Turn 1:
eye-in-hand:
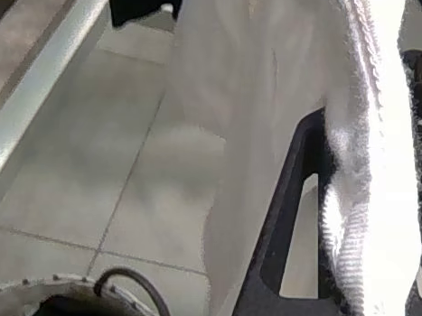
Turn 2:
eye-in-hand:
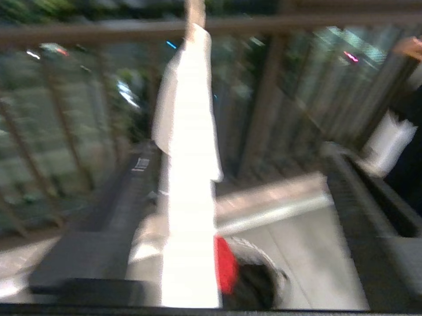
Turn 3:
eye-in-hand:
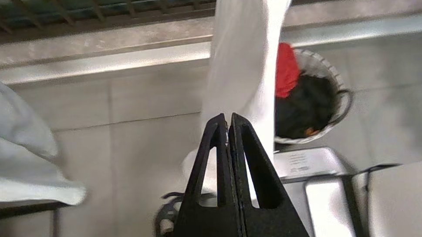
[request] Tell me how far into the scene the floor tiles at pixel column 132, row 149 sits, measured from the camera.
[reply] The floor tiles at pixel column 132, row 149 have a depth from the camera of 131 cm.
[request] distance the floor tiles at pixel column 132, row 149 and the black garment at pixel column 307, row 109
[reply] The floor tiles at pixel column 132, row 149 and the black garment at pixel column 307, row 109 sit about 79 cm from each other.
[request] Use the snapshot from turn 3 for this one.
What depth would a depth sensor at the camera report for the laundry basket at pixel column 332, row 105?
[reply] The laundry basket at pixel column 332, row 105 has a depth from the camera of 99 cm.
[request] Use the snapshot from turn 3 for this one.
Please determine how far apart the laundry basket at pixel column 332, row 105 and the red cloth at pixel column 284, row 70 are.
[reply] The Euclidean distance from the laundry basket at pixel column 332, row 105 to the red cloth at pixel column 284, row 70 measures 21 cm.
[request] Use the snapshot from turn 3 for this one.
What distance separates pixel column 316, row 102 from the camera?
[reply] The camera depth at pixel column 316, row 102 is 102 cm.
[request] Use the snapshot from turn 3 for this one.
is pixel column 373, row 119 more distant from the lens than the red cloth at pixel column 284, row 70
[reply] Yes
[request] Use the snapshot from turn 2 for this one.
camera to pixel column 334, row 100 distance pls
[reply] The z-distance from the camera to pixel column 334, row 100 is 121 cm.
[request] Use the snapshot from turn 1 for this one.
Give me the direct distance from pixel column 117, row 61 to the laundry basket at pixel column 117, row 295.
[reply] Measured point to point, pixel column 117, row 61 and the laundry basket at pixel column 117, row 295 are 89 cm apart.
